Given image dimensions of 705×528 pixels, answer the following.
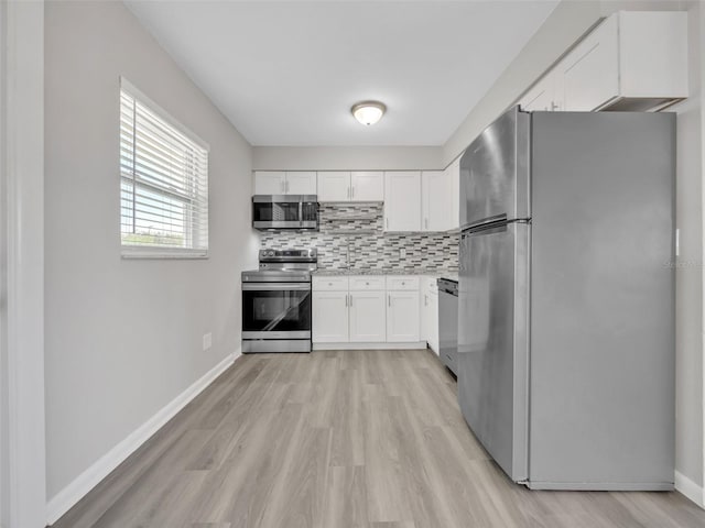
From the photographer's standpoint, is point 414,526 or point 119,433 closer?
point 414,526

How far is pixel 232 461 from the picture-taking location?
1.79 meters

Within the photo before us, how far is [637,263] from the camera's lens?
5.10ft

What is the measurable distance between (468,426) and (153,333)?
6.52ft

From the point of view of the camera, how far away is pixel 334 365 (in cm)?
344

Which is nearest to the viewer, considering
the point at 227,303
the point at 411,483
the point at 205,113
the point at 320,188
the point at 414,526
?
the point at 414,526

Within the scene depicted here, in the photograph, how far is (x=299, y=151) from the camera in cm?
424

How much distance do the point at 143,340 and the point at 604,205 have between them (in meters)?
2.46

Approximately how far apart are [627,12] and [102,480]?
319 centimetres

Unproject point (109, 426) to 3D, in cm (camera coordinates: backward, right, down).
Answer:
(-173, -119, 79)

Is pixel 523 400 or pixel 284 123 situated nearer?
pixel 523 400

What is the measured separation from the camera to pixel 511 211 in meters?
1.58

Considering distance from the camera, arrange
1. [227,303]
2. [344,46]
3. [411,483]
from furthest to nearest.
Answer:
[227,303], [344,46], [411,483]

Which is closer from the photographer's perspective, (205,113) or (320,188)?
(205,113)

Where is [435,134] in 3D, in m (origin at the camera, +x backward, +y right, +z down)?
(-3.90, 0.92, -1.43)

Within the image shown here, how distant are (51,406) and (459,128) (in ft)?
12.3

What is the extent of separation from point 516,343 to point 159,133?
94.1 inches

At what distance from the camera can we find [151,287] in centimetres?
211

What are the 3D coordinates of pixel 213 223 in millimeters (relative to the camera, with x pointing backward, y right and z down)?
(-3111, -1226, -354)

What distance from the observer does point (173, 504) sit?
4.83 ft

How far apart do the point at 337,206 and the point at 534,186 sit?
3.16 m

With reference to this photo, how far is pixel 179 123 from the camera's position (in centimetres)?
244

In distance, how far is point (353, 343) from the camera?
405 centimetres
